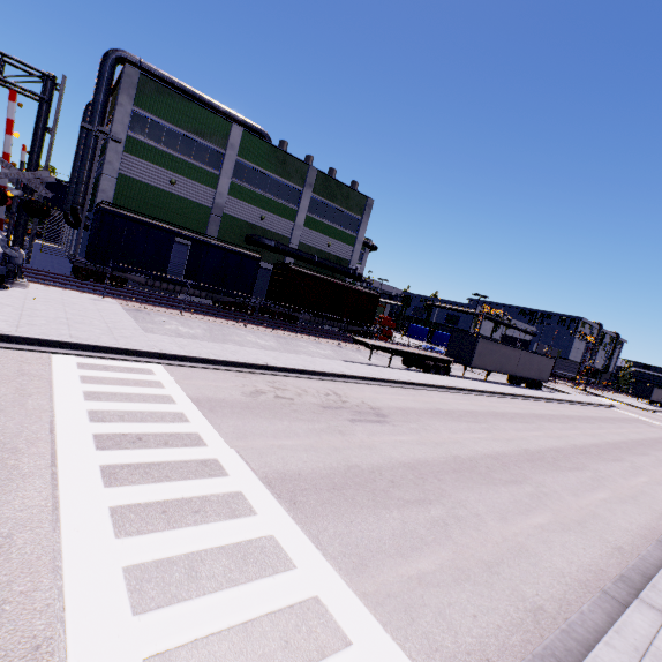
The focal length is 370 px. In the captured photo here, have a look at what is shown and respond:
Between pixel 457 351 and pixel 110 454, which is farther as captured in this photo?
pixel 457 351

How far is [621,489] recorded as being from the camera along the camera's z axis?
11.9m

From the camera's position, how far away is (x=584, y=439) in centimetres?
1862

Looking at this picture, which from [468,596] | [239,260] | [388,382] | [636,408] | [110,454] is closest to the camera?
[468,596]

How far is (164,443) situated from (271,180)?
102ft

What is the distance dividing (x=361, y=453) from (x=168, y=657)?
19.8 ft

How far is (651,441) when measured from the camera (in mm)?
24899

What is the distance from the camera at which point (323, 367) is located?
17046 mm

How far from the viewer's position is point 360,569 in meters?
4.85

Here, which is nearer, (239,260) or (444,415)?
(444,415)

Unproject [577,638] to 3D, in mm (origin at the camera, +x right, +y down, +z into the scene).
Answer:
(3024, 3783, 4663)

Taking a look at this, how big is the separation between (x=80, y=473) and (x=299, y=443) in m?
4.32

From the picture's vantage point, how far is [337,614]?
404cm

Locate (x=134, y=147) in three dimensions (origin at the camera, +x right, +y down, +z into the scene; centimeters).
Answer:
(-1423, -1330, 2614)

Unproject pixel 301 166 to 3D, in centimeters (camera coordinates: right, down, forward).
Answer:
(-280, -1545, 3460)

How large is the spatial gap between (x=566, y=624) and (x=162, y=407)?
25.6 ft

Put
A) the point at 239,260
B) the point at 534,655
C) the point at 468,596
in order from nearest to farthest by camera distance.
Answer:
the point at 534,655
the point at 468,596
the point at 239,260

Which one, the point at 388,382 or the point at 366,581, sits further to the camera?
the point at 388,382

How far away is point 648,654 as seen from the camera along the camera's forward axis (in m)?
4.47

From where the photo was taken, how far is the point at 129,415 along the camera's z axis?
7.27m

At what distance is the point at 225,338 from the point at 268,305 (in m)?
10.6

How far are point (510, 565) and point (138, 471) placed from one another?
5985 mm

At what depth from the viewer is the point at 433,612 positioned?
4469mm
